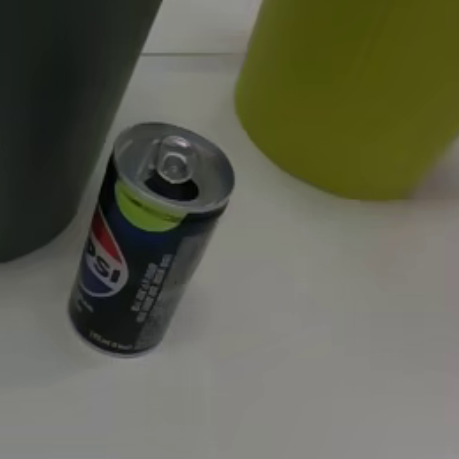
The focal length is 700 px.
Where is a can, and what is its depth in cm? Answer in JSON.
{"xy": [156, 209], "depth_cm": 27.2}
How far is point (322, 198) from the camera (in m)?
0.475
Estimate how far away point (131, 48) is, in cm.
29.8
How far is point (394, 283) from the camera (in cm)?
44.4
